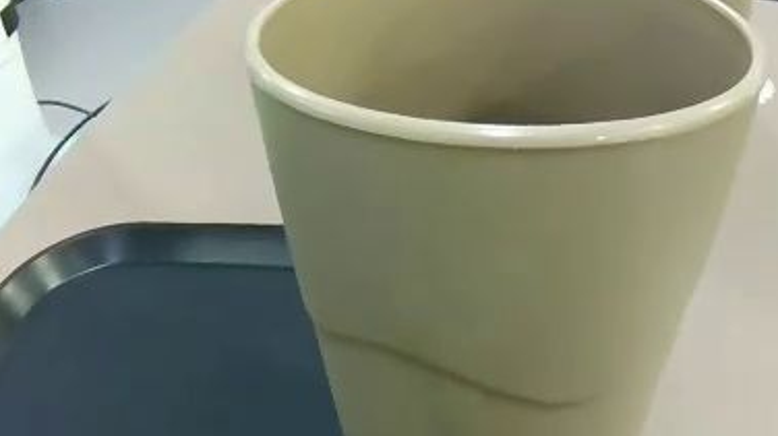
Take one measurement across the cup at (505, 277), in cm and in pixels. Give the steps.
True size ~ 6.9 cm
Edge pixels: (315, 324), (717, 227)
Size in the image = sqrt((717 - 315)**2 + (324 - 227)**2) = 414 px
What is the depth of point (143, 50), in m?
2.72
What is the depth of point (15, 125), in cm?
53.2
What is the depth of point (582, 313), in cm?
10.6
